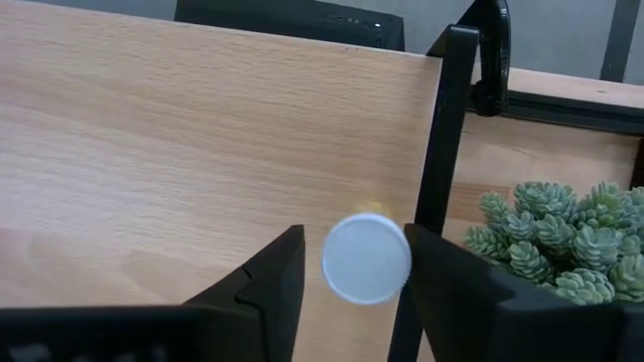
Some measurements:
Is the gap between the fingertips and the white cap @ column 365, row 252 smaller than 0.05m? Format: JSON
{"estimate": true}
